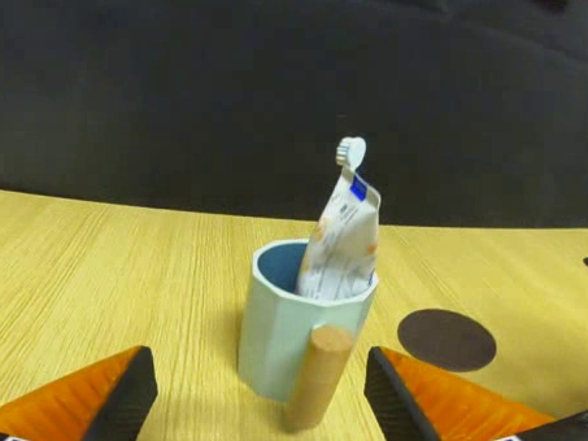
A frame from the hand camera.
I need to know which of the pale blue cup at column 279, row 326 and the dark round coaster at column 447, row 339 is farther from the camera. dark round coaster
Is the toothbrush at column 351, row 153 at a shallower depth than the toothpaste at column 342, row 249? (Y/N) N.
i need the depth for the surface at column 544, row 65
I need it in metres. 0.475
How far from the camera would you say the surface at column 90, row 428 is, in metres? 0.087
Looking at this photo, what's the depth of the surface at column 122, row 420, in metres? 0.107
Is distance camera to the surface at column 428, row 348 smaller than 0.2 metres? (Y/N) N.
